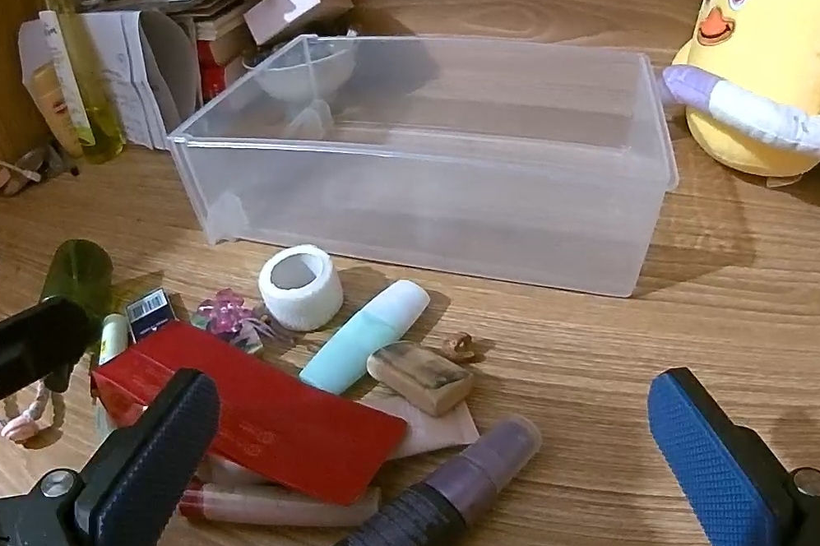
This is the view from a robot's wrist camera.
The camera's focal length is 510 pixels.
Suppose someone stood far beyond both objects, looking straight back toward the camera. Which would be nearer to them, the purple bottle at column 434, row 513 or the white tape roll? -> the white tape roll
In a photo editor, should I drag the purple bottle at column 434, row 513 right or left to bring it horizontally closer to the white tape roll? -> left
After releasing the white tape roll, which way in the camera image should the wrist move to get to the yellow plush chick, right or left? -> right
In the camera image, which way does the gripper travel when it goes straight from the yellow plush chick over to the light-blue tube: right or left? -> left
Suppose the planner flips the frame vertically. Which side, right or left, holds the red box at column 270, row 427? -> left
Suppose a laser rangefinder on the camera measures both. Which reflection returns sooner, the white tape roll or the purple bottle at column 434, row 513? -> the purple bottle
